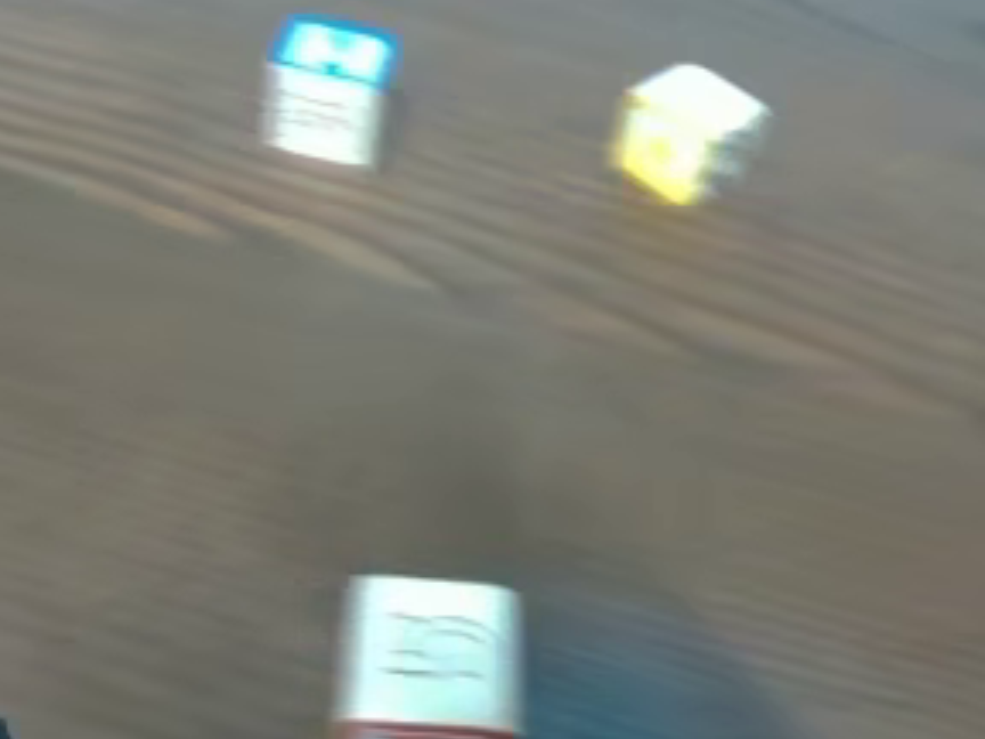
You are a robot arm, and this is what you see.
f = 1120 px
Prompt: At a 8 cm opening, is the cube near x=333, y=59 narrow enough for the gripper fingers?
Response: yes

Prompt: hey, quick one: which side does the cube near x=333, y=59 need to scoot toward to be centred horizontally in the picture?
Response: right

